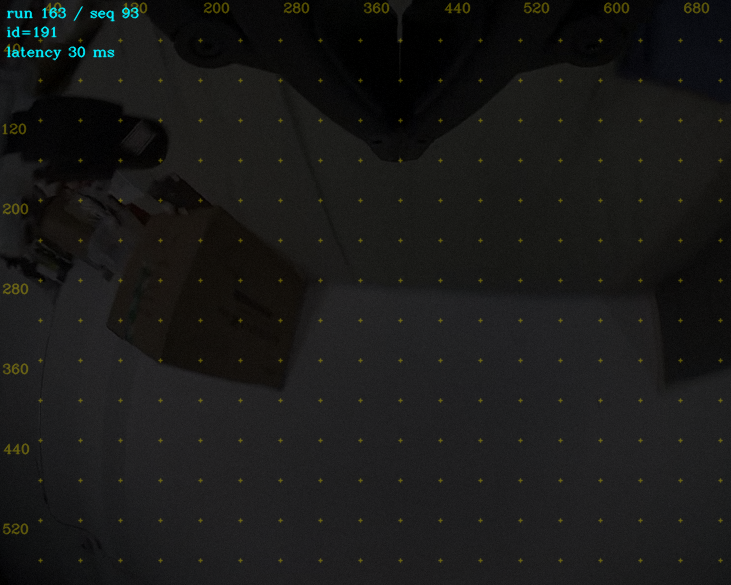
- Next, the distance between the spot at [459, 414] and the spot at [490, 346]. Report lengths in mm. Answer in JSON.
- {"result_mm": 272}
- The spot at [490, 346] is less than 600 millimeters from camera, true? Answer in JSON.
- {"result": false}
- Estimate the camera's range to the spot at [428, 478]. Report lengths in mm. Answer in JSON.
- {"result_mm": 834}
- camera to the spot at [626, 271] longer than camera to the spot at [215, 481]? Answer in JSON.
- {"result": false}
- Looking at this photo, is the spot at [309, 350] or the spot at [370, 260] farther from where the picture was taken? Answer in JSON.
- {"result": "spot at [309, 350]"}
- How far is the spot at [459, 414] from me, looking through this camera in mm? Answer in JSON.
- {"result_mm": 889}
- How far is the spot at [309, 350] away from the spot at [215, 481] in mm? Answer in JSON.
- {"result_mm": 877}
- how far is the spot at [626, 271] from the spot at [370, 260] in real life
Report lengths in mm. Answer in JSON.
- {"result_mm": 867}
